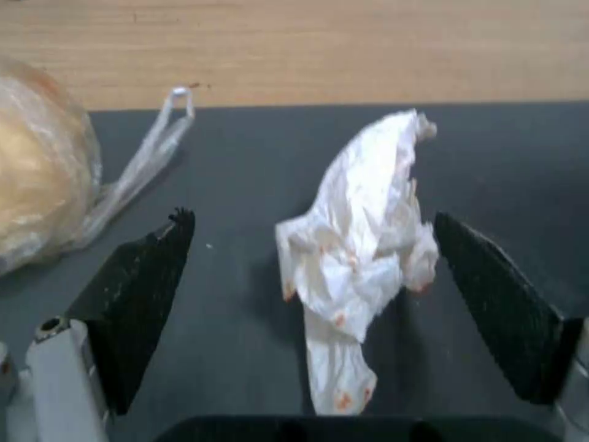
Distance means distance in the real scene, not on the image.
dist point (28, 126) to point (226, 228): 82mm
dist point (416, 86) to point (558, 128): 106mm
dist point (172, 269) to point (154, 155): 73mm
viewer distance to point (226, 228): 150mm
point (558, 128) depth: 225mm
camera range to point (172, 269): 103mm
camera-nearest of point (154, 155) and point (416, 86): point (154, 155)
sensor-to-point (28, 126) distance: 114mm
